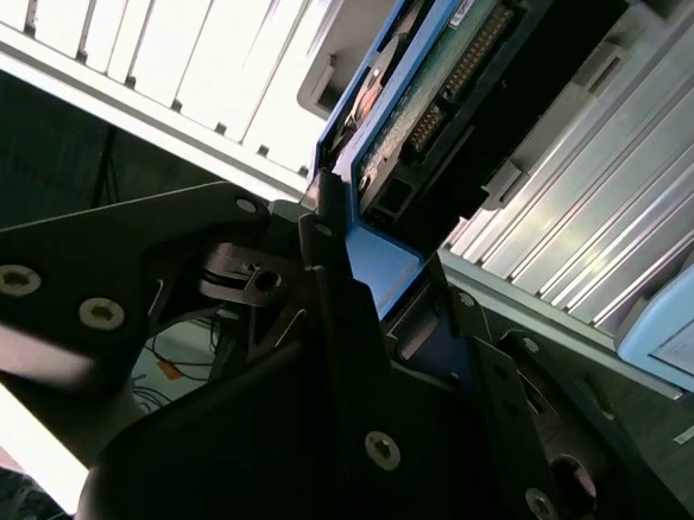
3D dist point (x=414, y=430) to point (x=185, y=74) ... 37 centimetres
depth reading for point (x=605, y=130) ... 40 centimetres
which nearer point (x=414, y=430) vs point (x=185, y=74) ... point (x=414, y=430)
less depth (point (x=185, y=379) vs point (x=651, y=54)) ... point (x=651, y=54)
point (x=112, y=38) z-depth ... 36 centimetres
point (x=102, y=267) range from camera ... 8 centimetres
